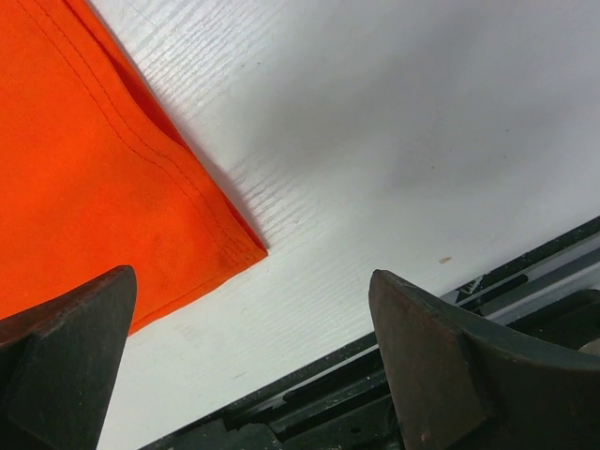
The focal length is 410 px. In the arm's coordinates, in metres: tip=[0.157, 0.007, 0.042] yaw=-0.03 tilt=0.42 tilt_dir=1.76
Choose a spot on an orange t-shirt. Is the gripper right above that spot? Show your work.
Orange t-shirt: pixel (39, 185)
Where the gripper would land: (261, 221)
Offset right in the picture ≈ -0.106 m
Offset up in the picture ≈ 0.013 m
Picture right, in the arm's axes = (cos(yaw), sin(yaw)) = (cos(-0.03), sin(-0.03)) = (1.000, -0.030)
Picture up, in the arm's axes = (-sin(yaw), cos(yaw)) = (0.030, 1.000)
Move = offset right * picture right + offset up * picture up = -0.106 * (1.000, -0.030) + 0.013 * (0.030, 1.000) = (-0.106, 0.016) m
Goal = tip + move = (0.157, 0.007) + (-0.106, 0.016) = (0.051, 0.023) m
Distance to move = sqrt((-0.106)^2 + 0.016^2) = 0.107 m
Lined up (within 0.02 m)? 0.107 >= 0.02, so no
